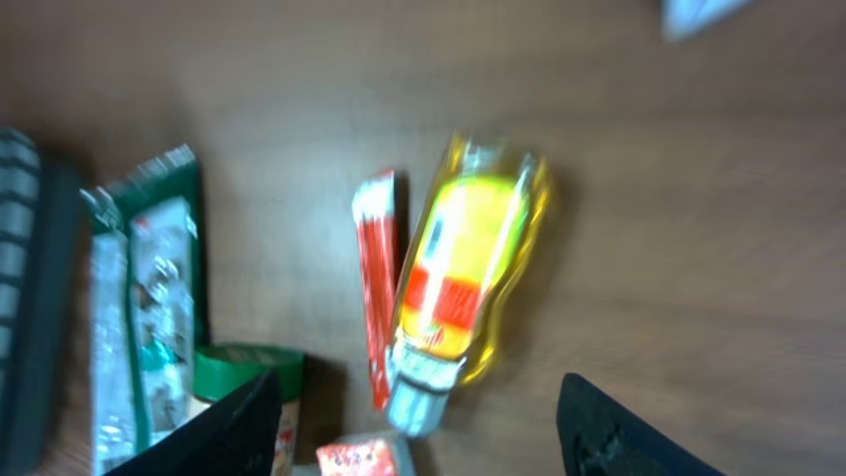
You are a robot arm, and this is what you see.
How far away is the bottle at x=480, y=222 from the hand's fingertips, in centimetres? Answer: 13.5 centimetres
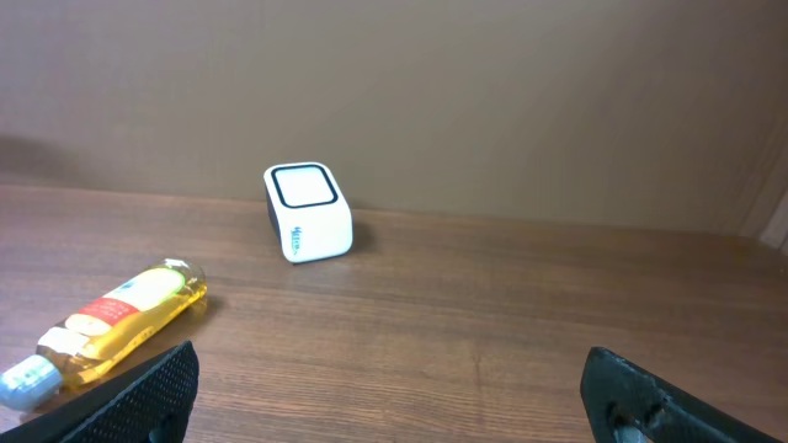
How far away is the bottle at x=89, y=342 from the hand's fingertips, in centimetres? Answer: 31.1 centimetres
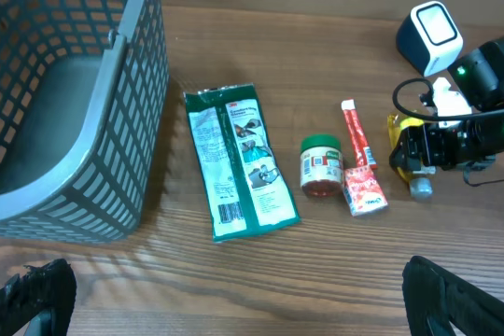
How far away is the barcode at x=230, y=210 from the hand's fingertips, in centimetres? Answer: 38.1 centimetres
